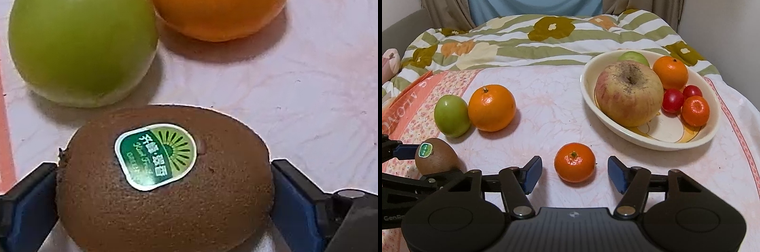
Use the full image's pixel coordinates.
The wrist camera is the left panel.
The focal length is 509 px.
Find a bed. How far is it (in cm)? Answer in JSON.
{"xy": [344, 73], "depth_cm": 19.9}
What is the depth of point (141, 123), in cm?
13.3
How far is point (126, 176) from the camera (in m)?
0.123
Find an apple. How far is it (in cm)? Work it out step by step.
Pixel: (82, 31)
Edge pixels: (8, 32), (157, 32)
Size in the image = 157 - 8 = 149 px
Physical size ≈ 5.3 cm
Depth = focal length * physical size / size in the image = 509 * 5.3 / 149 = 18.1 cm
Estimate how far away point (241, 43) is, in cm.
21.0
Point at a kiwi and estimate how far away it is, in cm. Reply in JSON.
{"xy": [165, 185], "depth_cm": 12.2}
